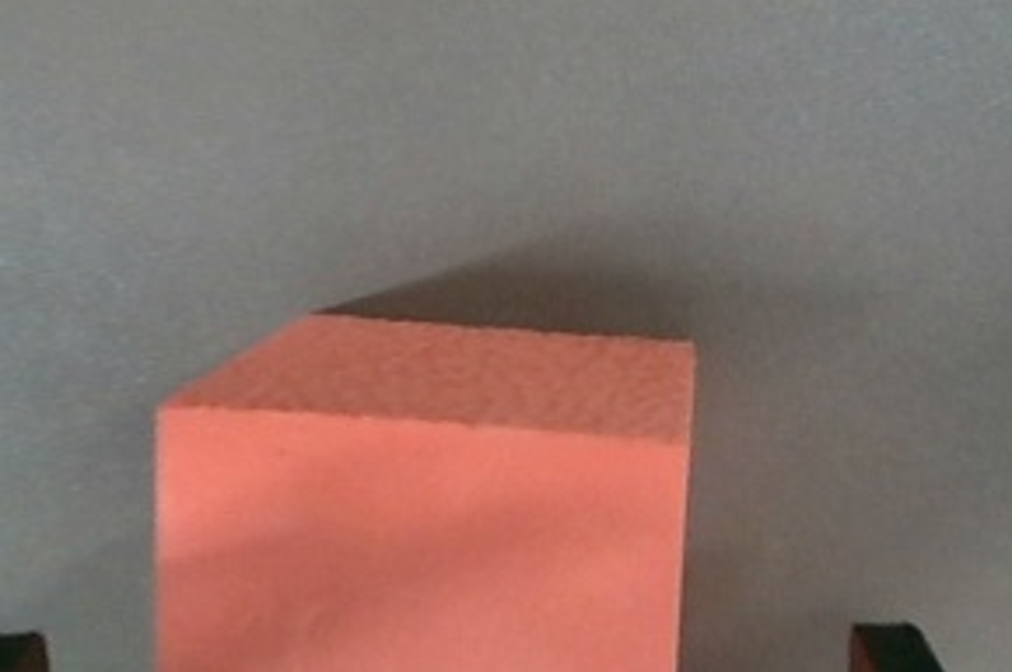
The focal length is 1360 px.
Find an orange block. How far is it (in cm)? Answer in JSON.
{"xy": [418, 519], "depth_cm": 14.3}
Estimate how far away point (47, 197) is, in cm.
21.4
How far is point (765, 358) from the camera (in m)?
0.203
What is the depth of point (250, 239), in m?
0.211
